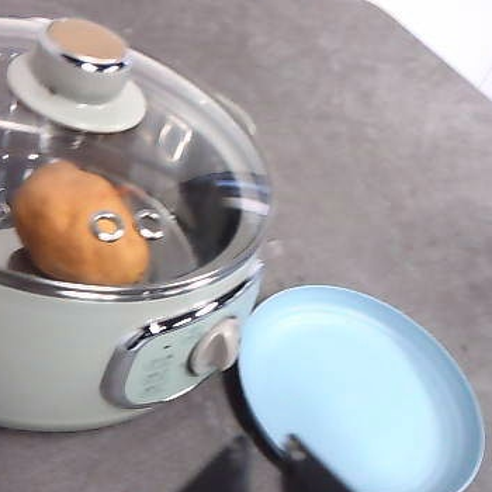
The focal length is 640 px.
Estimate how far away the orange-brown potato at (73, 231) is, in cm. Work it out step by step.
Actual span ≈ 6.7 cm
Endpoints: (28, 252), (130, 205)
Apparent span = sqrt((130 - 28)^2 + (252 - 205)^2) = 112 px
Distance = focal length * actual span / apparent span = 640 * 6.7 / 112 = 38.3 cm
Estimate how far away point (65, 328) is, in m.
0.299
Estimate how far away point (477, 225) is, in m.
0.741
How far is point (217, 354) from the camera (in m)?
0.363
